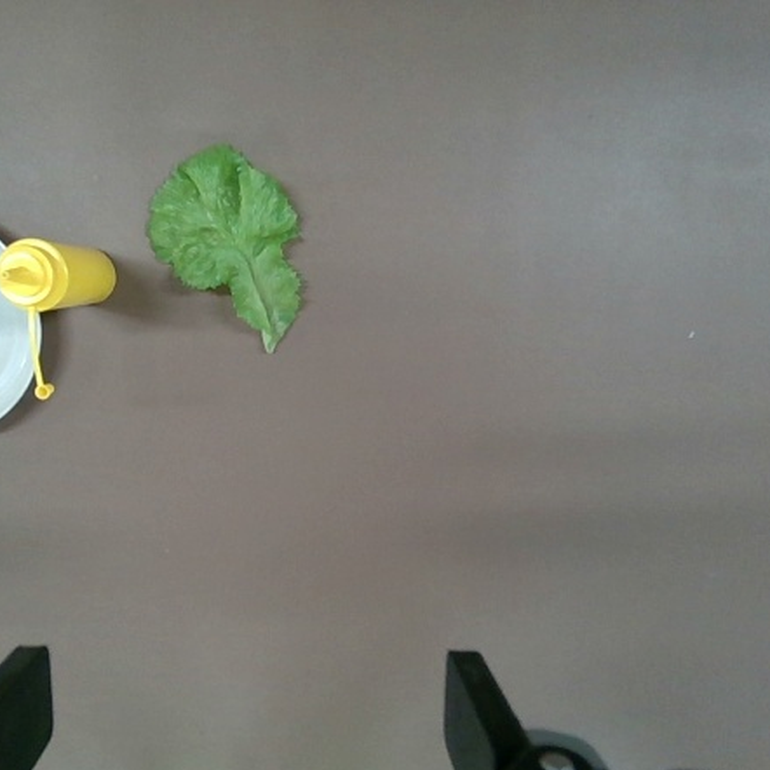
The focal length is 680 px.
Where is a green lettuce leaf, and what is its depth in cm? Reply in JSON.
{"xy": [222, 222], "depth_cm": 56.5}
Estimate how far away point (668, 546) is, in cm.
63.8
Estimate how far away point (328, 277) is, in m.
0.587
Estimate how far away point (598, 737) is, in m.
0.685
